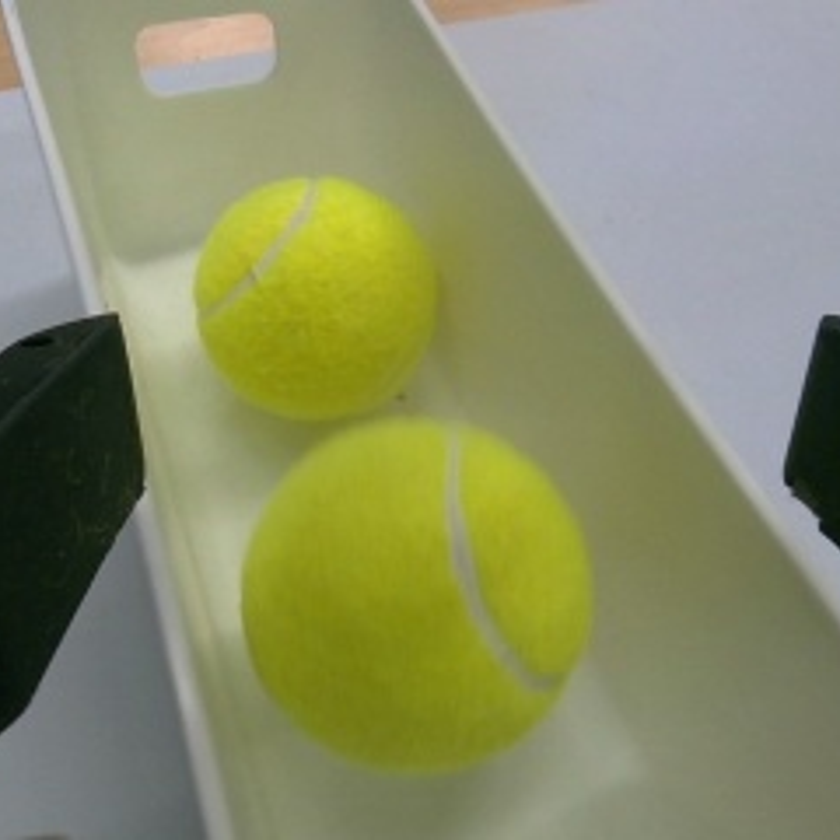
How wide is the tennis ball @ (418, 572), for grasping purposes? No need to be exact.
Around 3 inches, I'd say.
